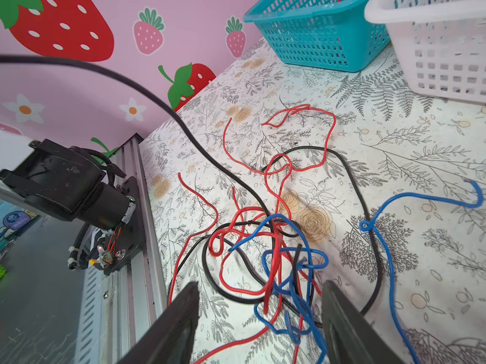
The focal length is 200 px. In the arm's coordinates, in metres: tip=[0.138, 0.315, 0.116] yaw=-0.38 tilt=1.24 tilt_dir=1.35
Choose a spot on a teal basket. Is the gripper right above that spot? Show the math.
Teal basket: at (317, 33)
Going straight down, the gripper lands at: (310, 325)
Gap right in the image ≈ 0.085 m
Gap up in the image ≈ 0.314 m
Image right, in the arm's axes = (cos(yaw), sin(yaw)) = (cos(-0.38), sin(-0.38)) = (0.929, -0.371)
Image up, in the arm's axes = (-sin(yaw), cos(yaw)) = (0.371, 0.929)
Move = gap right * image right + gap up * image up = 0.085 * (0.929, -0.371) + 0.314 * (0.371, 0.929) = (0.195, 0.260) m
New position = tip + move = (0.138, 0.315) + (0.195, 0.260) = (0.333, 0.575) m
Distance to move = sqrt(0.195^2 + 0.260^2) = 0.325 m
Lined up (within 0.02 m)? 0.325 >= 0.02, so no
